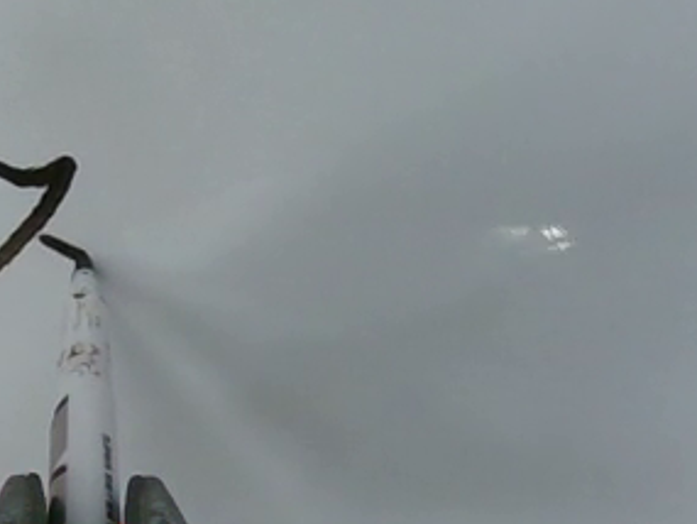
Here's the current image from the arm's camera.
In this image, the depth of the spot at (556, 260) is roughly 16.1 cm.
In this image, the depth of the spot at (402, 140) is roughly 15.8 cm.
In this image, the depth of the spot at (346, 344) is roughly 17.9 cm.
